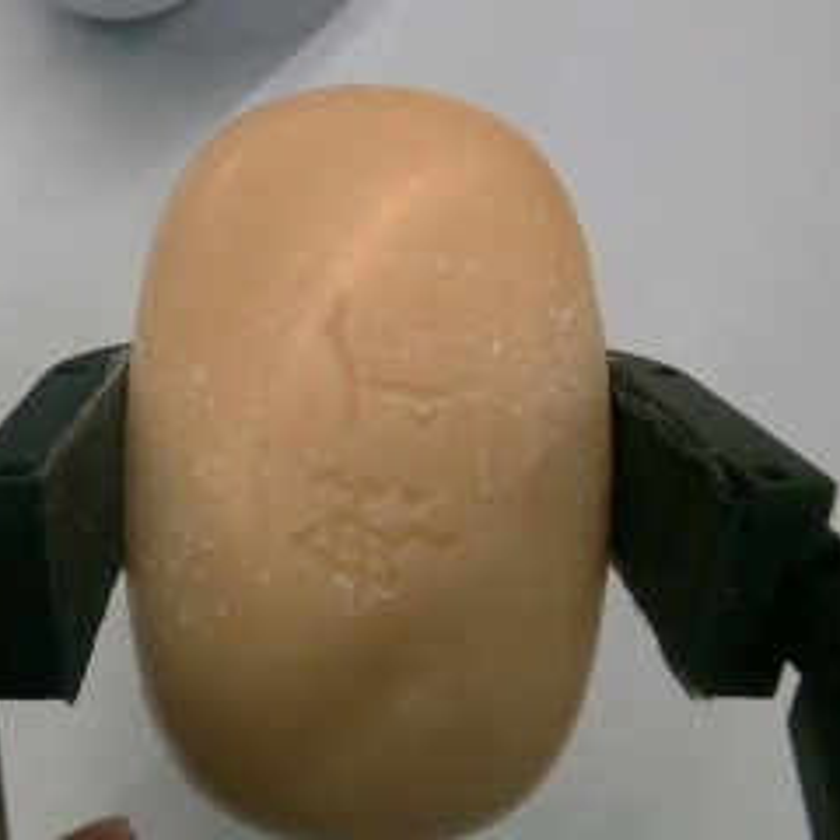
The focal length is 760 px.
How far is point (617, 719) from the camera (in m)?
0.18
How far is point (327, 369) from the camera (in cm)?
8.1
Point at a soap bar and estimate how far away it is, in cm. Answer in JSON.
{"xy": [369, 425], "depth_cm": 8.0}
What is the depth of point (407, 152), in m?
0.09
